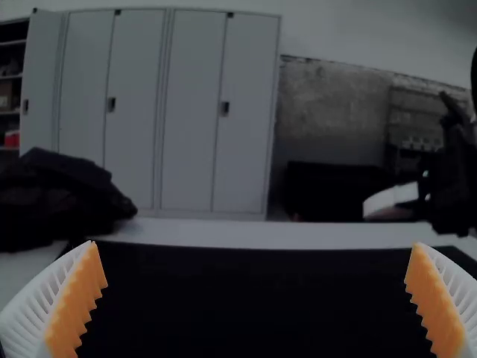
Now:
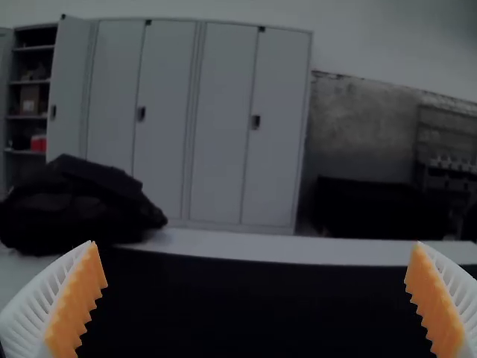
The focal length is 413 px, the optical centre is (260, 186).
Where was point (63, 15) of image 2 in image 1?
[35, 8]
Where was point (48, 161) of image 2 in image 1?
[20, 155]
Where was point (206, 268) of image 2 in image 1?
[177, 256]
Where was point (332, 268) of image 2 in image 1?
[304, 252]
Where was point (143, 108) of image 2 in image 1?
[113, 98]
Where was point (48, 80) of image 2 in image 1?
[20, 75]
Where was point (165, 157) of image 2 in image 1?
[135, 146]
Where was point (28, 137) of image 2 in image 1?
[2, 133]
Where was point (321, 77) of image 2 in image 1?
[290, 61]
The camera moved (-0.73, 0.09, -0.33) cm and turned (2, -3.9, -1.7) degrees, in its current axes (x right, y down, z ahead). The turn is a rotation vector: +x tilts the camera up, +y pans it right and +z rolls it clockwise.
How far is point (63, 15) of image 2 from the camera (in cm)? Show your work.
Match in image 1: (35, 8)
Lens distortion: too large to triangulate
Depth ~ 277.0 cm
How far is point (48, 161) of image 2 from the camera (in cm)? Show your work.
Match in image 1: (20, 155)
Lens distortion: too large to triangulate
Depth ~ 300.1 cm
